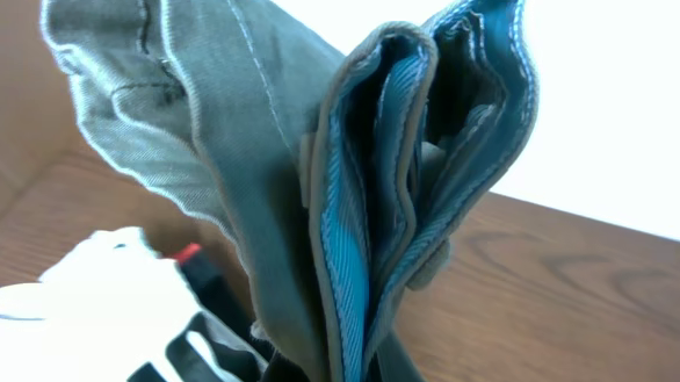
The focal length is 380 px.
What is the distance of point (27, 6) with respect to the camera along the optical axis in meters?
0.431

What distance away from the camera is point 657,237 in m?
0.561

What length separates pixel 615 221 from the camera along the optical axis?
1.813 ft

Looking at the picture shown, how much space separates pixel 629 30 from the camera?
0.364m

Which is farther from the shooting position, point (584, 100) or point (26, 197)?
point (26, 197)

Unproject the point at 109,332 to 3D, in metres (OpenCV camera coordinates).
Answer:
(-0.185, 0.114, 0.300)

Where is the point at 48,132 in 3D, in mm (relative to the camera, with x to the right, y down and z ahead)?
(-391, -78, 502)

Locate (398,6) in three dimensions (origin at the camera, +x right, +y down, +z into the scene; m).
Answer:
(0.067, -0.211, 0.430)

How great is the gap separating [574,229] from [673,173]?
5.45 inches

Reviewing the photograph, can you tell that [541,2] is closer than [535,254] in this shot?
Yes

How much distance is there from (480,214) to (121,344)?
0.472 meters

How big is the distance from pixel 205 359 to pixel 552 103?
0.448 metres

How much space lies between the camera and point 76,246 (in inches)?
17.95

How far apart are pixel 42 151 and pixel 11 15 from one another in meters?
0.166

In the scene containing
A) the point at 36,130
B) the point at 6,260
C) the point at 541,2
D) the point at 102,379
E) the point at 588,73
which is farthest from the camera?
the point at 36,130

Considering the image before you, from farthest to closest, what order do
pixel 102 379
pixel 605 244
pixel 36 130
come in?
pixel 605 244
pixel 36 130
pixel 102 379

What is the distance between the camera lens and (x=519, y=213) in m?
0.565

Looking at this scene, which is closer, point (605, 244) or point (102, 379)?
point (102, 379)

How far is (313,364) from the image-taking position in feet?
0.222

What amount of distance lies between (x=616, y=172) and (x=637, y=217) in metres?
0.104

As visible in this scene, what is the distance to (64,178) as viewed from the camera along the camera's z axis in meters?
0.511

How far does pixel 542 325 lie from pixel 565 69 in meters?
0.308

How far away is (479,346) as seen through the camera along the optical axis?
1.461 ft
